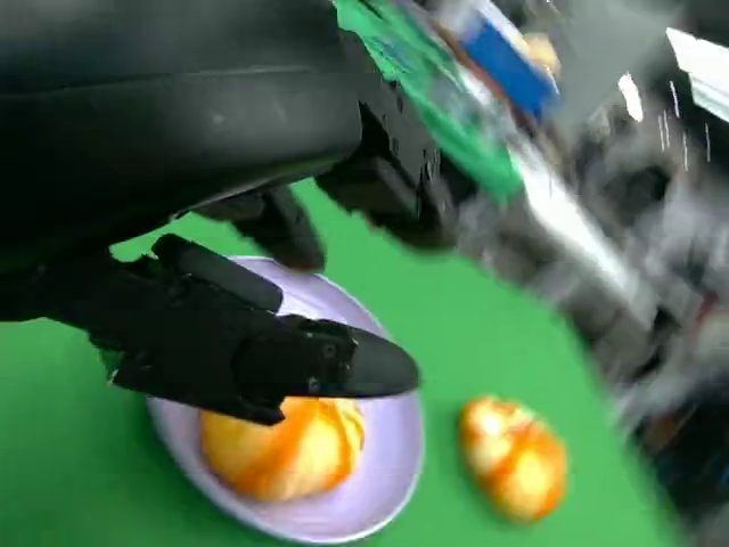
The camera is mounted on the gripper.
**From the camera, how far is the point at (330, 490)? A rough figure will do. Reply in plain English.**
The camera sees the point at (330, 490) at a depth of 0.26 m.

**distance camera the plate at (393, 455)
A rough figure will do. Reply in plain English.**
The camera is separated from the plate at (393, 455) by 0.31 m.

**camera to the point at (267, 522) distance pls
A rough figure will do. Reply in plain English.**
The z-distance from the camera to the point at (267, 522) is 0.21 m.

